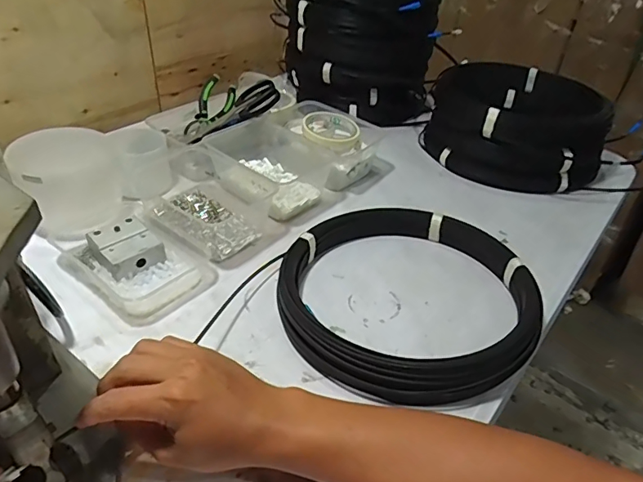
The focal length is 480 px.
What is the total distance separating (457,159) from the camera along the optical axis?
78.0 centimetres

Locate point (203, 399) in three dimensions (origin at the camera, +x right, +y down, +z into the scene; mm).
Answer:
(-83, 111, 340)

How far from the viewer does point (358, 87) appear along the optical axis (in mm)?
866

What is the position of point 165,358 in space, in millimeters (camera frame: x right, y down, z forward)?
(-114, 86, 357)

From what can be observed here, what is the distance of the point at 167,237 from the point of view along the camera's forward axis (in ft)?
2.037

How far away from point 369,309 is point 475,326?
11.4 centimetres

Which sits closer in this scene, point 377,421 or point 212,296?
point 377,421

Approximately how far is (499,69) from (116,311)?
2.512ft

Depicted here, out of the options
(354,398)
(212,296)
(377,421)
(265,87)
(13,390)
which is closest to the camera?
(13,390)

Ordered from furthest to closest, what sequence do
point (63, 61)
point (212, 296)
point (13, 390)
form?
1. point (63, 61)
2. point (212, 296)
3. point (13, 390)

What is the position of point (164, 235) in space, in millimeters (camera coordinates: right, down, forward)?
(-200, -7, 621)

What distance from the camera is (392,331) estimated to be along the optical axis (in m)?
0.515

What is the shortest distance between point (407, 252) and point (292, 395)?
11.91 inches

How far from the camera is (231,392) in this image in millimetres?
357

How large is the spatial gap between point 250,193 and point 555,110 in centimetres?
56.7

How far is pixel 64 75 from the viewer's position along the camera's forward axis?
2.846ft

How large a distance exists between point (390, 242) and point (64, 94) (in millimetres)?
659

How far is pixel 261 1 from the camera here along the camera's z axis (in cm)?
110.9

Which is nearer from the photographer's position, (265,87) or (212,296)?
(212,296)

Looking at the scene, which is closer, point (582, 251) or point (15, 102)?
point (582, 251)

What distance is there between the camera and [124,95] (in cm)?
97.4

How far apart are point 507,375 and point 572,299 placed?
127.6 cm

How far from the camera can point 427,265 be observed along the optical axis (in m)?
0.605
